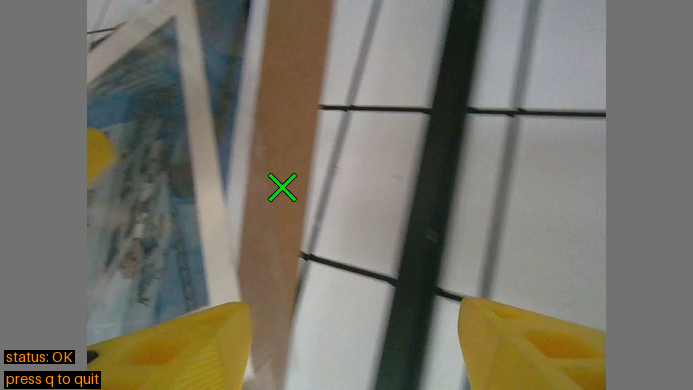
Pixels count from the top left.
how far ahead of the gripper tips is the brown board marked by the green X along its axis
5.0 inches
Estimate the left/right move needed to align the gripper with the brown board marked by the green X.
left 1.8 inches
